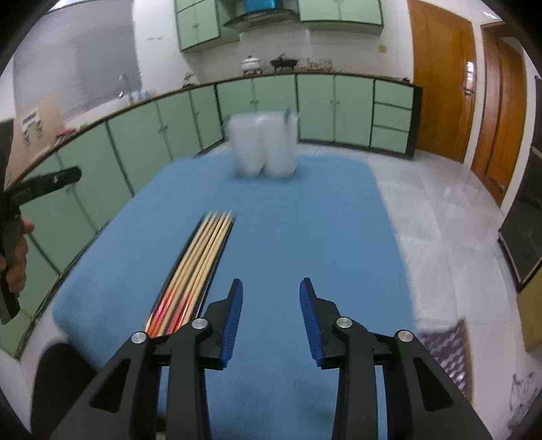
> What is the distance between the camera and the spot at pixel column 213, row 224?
approximately 33.6cm
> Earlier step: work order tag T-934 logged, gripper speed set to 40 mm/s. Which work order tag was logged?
T-934
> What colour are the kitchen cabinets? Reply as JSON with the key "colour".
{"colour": "green"}
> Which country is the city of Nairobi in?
Nairobi is in Kenya.
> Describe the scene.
A table with a blue surface stands in a kitchen with pale green cabinets and a light tiled floor. Several thin sticks lie side by side on the table, and a whitish container is near its far end. Black gripper fingers show at the bottom edge, and part of a dark robot arm is visible at the left.
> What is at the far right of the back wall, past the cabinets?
A brown wooden door
